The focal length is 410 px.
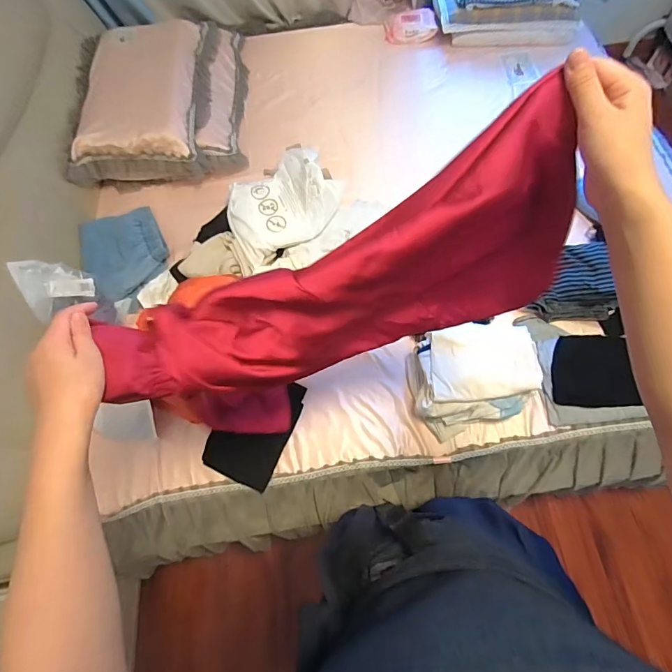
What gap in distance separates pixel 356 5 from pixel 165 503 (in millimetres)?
1922

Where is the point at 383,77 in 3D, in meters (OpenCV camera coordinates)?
(0.182, -0.990, 1.458)

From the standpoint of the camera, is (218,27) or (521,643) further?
(218,27)

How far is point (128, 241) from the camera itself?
3.964 feet

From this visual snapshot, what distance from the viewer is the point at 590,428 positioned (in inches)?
39.58

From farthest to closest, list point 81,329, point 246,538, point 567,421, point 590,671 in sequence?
point 246,538 → point 567,421 → point 81,329 → point 590,671

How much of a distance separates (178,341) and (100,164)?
1.067 m

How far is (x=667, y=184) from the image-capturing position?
123.0 cm

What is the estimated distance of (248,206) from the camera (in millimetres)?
1147

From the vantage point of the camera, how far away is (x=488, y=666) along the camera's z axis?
244mm

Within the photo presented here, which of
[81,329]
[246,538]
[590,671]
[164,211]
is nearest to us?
[590,671]

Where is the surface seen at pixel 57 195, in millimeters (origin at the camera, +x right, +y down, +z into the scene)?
(-903, -463, 1312)

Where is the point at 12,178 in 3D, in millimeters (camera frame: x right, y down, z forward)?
(-953, -469, 1191)

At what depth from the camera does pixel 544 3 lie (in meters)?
1.364

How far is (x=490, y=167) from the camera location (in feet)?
1.161

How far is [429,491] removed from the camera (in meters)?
1.069

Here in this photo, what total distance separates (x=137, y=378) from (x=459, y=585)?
0.370 meters

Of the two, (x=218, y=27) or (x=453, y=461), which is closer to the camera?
(x=453, y=461)

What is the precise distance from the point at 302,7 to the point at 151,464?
1.808 m

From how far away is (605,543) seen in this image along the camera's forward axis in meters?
1.312

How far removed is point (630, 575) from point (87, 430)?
1.557m

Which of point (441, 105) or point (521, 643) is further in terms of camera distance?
point (441, 105)

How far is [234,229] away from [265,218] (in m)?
0.098
